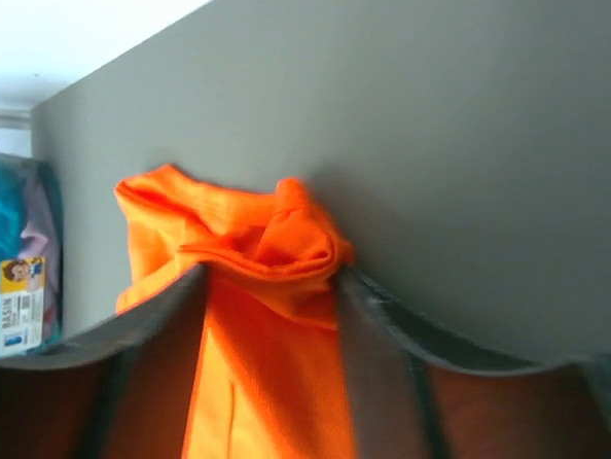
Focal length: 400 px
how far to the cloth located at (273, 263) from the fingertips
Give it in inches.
approx. 0.1 in
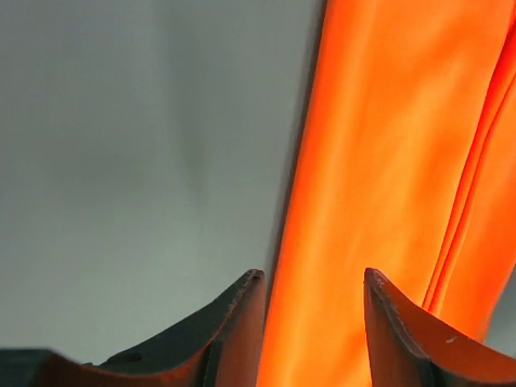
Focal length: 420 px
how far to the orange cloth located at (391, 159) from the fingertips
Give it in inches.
approx. 4.1 in
